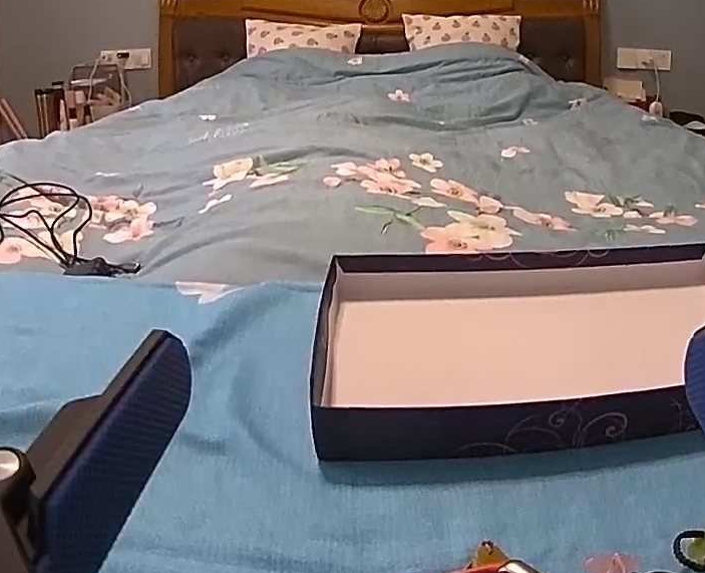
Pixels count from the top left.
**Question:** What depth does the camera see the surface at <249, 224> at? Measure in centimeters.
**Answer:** 71.7

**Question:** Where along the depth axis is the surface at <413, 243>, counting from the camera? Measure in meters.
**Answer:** 0.673

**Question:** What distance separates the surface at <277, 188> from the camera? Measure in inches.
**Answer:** 32.2

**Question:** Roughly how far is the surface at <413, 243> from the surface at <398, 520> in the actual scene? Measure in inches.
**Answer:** 17.7

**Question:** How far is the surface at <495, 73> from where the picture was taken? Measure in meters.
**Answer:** 1.911

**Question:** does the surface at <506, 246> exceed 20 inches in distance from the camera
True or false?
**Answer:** true

